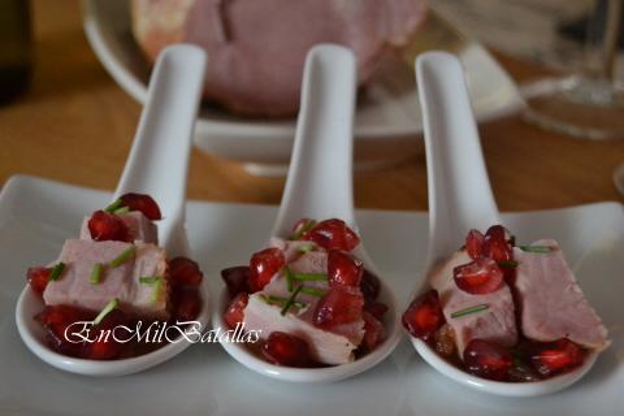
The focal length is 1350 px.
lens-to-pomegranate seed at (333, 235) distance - 13.0 inches
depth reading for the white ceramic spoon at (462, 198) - 14.2 inches
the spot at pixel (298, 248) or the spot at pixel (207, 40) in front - the spot at pixel (298, 248)
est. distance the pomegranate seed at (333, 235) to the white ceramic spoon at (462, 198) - 1.9 inches
